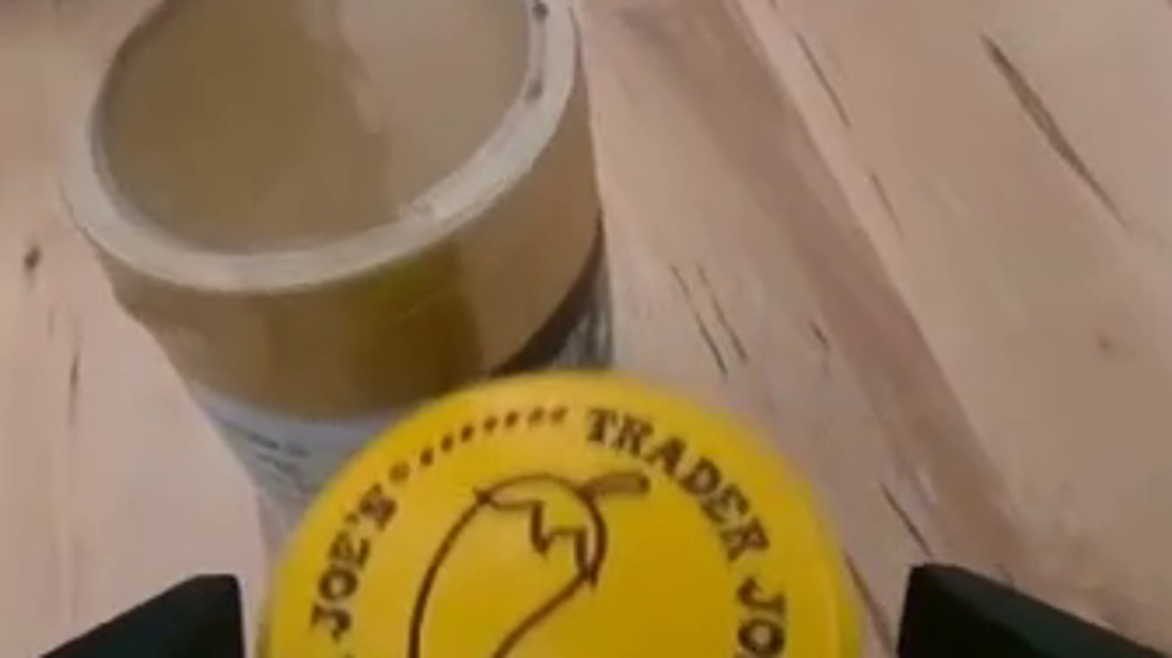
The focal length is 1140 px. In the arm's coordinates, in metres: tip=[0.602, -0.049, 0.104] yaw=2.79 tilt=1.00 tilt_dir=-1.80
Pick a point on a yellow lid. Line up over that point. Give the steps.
Yellow lid: pixel (565, 642)
Where the gripper would land: (589, 622)
Gap right in the image ~ 0.000 m
Gap up in the image ~ -0.012 m
Image right, in the arm's axes = (cos(yaw), sin(yaw)) = (cos(2.79), sin(2.79)) = (-0.939, 0.344)
Image up, in the arm's axes = (-sin(yaw), cos(yaw)) = (-0.344, -0.939)
Move = gap right * image right + gap up * image up = 0.000 * (-0.939, 0.344) + (-0.012) * (-0.344, -0.939) = (0.004, 0.011) m
Target = tip + move = (0.602, -0.049) + (0.004, 0.011) = (0.606, -0.038) m
Distance to move = sqrt(0.004**2 + 0.011**2) = 0.012 m
Lined up to begin with (within 0.02 m)? 0.012 < 0.02, so yes
